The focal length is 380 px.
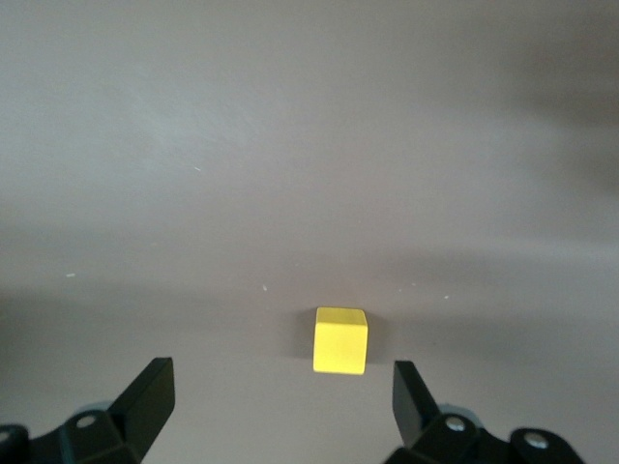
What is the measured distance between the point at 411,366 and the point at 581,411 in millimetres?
385

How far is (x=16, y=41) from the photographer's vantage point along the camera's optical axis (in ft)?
1.25

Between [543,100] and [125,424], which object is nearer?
[125,424]

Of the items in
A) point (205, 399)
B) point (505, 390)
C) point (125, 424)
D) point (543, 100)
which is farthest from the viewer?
point (205, 399)

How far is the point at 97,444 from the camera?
0.317 ft

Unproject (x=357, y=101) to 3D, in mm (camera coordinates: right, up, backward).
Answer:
(44, 129, -364)

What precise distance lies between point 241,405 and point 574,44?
497 mm

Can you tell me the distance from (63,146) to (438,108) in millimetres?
389

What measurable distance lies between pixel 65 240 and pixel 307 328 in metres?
0.28

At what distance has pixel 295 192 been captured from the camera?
1.253 ft

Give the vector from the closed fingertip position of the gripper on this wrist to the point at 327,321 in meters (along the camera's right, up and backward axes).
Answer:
(0.026, -0.025, -0.196)

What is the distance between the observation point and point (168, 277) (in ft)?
1.33

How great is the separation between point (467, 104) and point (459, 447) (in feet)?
1.10

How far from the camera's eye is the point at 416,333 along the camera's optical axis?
395 mm

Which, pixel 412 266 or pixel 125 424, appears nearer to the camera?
pixel 125 424

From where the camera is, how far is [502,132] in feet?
1.18

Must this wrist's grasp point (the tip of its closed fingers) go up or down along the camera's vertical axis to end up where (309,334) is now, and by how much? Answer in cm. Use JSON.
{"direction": "down", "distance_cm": 5.0}

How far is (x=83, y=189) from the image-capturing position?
0.40 meters

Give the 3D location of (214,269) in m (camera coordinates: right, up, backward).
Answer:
(-0.105, -0.038, -0.401)

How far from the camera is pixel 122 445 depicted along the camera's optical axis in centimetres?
9.7

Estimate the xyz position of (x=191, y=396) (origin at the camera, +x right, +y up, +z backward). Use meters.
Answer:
(-0.138, -0.187, -0.427)

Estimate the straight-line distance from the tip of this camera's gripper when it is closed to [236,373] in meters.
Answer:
0.28

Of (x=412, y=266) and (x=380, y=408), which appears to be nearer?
(x=412, y=266)

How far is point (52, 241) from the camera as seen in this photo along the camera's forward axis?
41.1 centimetres

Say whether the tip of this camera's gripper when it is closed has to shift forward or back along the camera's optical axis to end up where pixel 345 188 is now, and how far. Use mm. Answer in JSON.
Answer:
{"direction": "forward", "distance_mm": 214}

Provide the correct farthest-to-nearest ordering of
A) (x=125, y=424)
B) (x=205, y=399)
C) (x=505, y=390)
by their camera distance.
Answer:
(x=205, y=399), (x=505, y=390), (x=125, y=424)

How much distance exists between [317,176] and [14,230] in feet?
1.12
